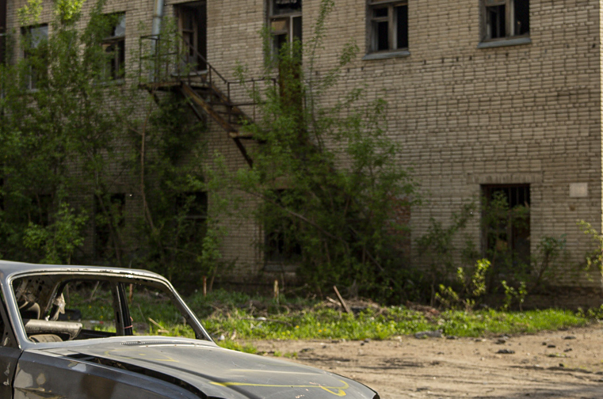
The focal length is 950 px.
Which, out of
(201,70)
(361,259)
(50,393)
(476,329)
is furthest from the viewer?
(201,70)

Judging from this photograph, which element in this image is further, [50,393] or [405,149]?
[405,149]

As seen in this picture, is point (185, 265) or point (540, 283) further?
point (185, 265)

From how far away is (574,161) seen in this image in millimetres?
18004

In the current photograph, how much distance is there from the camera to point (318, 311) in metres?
16.8

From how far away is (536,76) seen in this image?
60.6 ft

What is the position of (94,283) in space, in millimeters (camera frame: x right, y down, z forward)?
(-1393, 563, 6381)

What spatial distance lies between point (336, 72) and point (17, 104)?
731cm

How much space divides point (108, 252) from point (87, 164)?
8.50ft

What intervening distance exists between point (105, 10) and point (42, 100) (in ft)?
12.2

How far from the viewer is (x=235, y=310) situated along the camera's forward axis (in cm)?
1677

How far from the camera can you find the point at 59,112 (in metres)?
21.6

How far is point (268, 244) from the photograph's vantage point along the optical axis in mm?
21079

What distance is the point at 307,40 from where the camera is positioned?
21.0 meters

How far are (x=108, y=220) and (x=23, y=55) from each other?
581 cm

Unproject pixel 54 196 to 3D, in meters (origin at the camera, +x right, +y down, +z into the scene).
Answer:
(-5.65, -0.06, 21.66)

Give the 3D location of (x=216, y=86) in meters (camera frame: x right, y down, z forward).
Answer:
(-1.99, -2.65, 22.29)

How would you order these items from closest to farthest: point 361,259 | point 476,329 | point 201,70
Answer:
point 476,329, point 361,259, point 201,70

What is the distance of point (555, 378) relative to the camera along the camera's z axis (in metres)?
11.0

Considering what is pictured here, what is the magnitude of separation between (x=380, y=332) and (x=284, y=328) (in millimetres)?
1532

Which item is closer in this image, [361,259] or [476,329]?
[476,329]

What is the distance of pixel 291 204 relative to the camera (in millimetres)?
19656

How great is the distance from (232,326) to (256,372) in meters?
9.74
